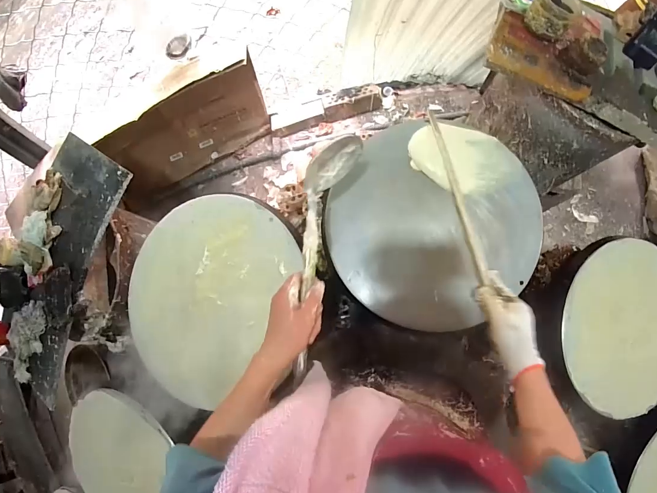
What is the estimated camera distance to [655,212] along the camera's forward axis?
3.731ft

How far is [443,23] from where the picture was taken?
0.87 meters

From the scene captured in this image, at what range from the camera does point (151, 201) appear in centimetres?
148.0

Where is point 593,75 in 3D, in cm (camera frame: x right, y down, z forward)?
(45.0, -35.4, 50.5)

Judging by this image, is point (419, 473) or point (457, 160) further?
point (457, 160)

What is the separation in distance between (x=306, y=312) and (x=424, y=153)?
0.36 metres

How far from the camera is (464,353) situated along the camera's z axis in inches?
50.36

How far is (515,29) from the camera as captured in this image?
21.14 inches

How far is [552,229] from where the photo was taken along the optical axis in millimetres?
1293

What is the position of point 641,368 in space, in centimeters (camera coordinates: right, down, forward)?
(62.1, 23.3, 51.1)

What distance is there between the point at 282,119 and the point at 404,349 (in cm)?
103.5

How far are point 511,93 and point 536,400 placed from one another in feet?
2.08

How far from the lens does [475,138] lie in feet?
2.03

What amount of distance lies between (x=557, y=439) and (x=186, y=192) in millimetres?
1534

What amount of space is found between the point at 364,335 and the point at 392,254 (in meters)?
0.77

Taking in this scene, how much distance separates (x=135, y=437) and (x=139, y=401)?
7.9cm

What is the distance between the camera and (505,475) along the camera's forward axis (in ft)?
0.86

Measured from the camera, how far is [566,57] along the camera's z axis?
1.644ft

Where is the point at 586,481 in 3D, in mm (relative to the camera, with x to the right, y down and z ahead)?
(275, 263, 273)
